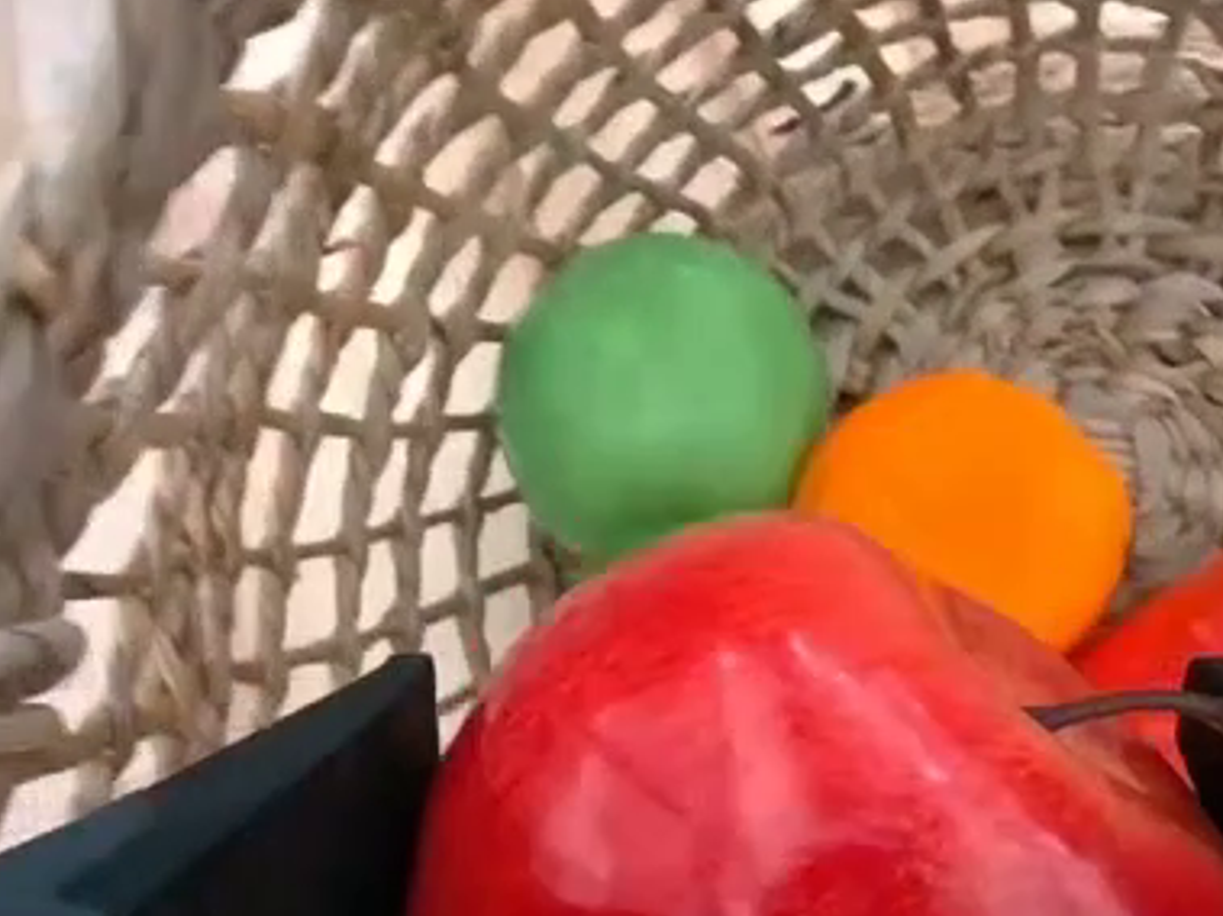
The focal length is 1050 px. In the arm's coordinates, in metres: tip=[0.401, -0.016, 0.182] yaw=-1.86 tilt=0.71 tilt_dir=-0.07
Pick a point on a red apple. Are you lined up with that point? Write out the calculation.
Red apple: pixel (818, 849)
Going straight down, the gripper lands at: (829, 693)
Error right in the image ≈ 0.002 m
Error up in the image ≈ -0.016 m
Image right, in the arm's axes = (cos(yaw), sin(yaw)) = (cos(-1.86), sin(-1.86)) = (-0.285, -0.958)
Image up, in the arm's axes = (-sin(yaw), cos(yaw)) = (0.958, -0.285)
Move = error right * image right + error up * image up = 0.002 * (-0.285, -0.958) + (-0.016) * (0.958, -0.285) = (-0.016, 0.003) m
Goal = tip + move = (0.401, -0.016) + (-0.016, 0.003) = (0.385, -0.013) m
Distance to move = sqrt((-0.016)^2 + 0.003^2) = 0.016 m
Lined up (within 0.02 m)? 0.016 < 0.02, so yes
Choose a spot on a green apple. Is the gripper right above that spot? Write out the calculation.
Green apple: pixel (659, 388)
Going straight down, the gripper lands at: (829, 693)
Error right in the image ≈ -0.043 m
Error up in the image ≈ 0.082 m
Image right, in the arm's axes = (cos(yaw), sin(yaw)) = (cos(-1.86), sin(-1.86)) = (-0.285, -0.958)
Image up, in the arm's axes = (-sin(yaw), cos(yaw)) = (0.958, -0.285)
Move = error right * image right + error up * image up = -0.043 * (-0.285, -0.958) + 0.082 * (0.958, -0.285) = (0.091, 0.018) m
Goal = tip + move = (0.401, -0.016) + (0.091, 0.018) = (0.492, 0.002) m
Distance to move = sqrt(0.091^2 + 0.018^2) = 0.093 m
Lined up (within 0.02 m)? 0.093 >= 0.02, so no
